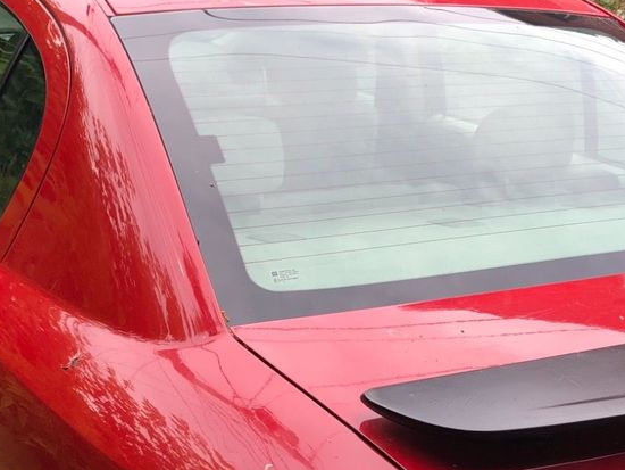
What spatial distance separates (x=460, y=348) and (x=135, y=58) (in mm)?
807

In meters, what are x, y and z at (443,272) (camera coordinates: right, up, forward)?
(0.22, -0.06, 1.88)

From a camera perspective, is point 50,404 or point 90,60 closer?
point 50,404

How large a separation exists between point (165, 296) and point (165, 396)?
186 mm

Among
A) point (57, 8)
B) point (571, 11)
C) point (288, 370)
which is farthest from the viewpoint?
point (571, 11)

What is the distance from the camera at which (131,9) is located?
7.05 feet

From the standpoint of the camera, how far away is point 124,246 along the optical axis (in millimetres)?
1781

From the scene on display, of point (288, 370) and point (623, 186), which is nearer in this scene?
point (288, 370)

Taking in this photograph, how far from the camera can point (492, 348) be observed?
164 cm

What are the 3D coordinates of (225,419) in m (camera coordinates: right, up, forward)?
(-0.11, -0.24, 1.50)

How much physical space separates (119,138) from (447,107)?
0.67 m

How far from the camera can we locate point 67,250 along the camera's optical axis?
6.19ft

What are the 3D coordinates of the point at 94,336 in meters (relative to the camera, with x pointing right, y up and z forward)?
(-0.33, -0.16, 1.75)

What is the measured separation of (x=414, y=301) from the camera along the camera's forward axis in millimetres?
1778

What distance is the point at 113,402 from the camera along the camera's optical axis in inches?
63.7

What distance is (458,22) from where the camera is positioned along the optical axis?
244 centimetres

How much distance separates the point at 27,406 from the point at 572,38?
4.87 ft

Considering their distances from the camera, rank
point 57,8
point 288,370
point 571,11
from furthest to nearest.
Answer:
point 571,11 > point 57,8 > point 288,370

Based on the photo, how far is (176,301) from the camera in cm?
169

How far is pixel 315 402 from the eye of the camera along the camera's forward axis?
1484 mm

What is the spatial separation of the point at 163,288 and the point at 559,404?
63 cm

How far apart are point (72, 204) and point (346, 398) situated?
66cm

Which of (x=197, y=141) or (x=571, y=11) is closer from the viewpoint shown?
(x=197, y=141)
